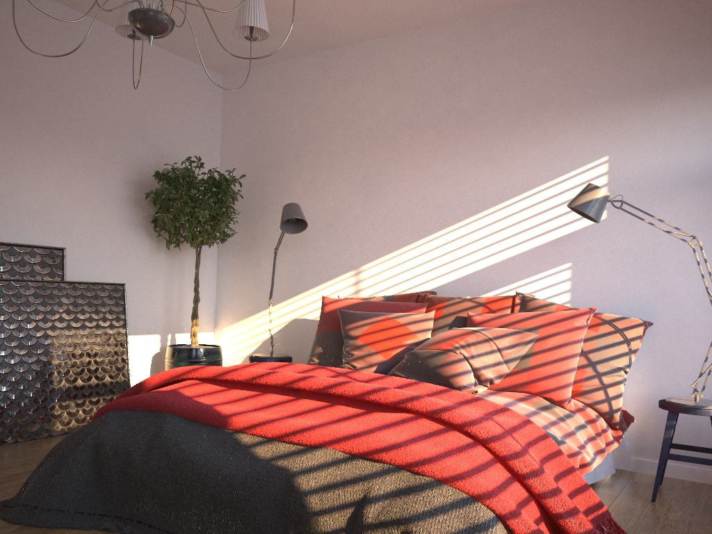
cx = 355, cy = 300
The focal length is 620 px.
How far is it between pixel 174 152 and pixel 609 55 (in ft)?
10.9

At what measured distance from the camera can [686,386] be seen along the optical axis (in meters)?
3.47

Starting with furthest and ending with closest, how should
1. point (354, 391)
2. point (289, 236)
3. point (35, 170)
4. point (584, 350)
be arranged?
point (289, 236) → point (35, 170) → point (584, 350) → point (354, 391)

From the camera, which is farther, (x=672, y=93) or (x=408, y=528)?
(x=672, y=93)

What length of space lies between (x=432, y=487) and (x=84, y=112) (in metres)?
3.85

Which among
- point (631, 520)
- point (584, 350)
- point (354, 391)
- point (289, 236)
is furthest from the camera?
point (289, 236)

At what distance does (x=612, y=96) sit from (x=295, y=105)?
2467 mm

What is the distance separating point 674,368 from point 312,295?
2618 millimetres

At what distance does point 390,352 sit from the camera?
140 inches

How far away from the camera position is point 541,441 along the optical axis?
2.24 meters

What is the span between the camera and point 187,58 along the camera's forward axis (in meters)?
5.14

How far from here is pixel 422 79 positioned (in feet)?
14.5

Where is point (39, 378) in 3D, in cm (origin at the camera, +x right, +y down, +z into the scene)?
(-202, 50, 392)

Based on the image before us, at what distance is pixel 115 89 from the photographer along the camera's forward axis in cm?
460

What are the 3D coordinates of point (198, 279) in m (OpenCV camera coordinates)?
(-1.23, -0.17, 4.83)

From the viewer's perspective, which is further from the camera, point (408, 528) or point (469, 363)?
point (469, 363)

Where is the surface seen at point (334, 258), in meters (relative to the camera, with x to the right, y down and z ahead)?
(-0.17, -0.33, 4.81)

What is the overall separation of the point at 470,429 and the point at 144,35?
1873 millimetres

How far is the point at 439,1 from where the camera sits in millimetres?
4009

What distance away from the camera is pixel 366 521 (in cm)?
185

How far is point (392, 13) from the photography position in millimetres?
4206

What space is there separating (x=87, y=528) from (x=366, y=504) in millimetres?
1278

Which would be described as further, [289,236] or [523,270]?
[289,236]
